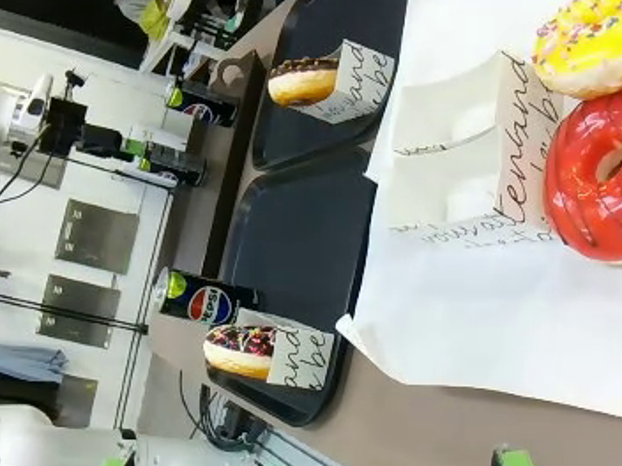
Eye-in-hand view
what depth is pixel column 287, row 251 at 68.8 cm
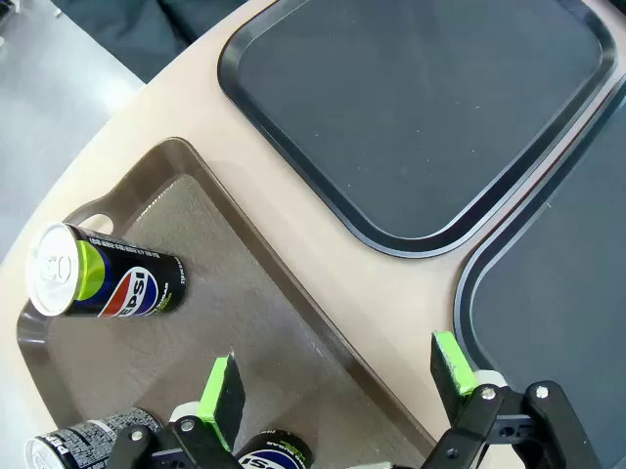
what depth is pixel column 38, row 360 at 27.2 cm
